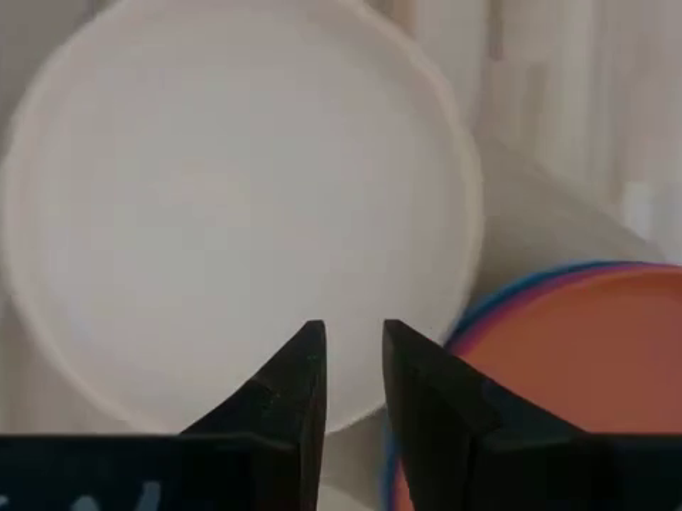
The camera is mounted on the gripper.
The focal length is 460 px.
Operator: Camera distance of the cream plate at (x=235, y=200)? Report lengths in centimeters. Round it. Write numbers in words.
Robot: Twenty-two centimetres.
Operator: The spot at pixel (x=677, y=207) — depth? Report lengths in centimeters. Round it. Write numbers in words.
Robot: Thirty centimetres.
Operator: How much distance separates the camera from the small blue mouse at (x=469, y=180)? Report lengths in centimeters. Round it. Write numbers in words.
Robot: Not in the image.
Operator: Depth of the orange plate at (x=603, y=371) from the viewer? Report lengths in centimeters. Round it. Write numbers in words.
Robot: Twenty-two centimetres.
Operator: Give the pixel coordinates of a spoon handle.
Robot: Not visible.
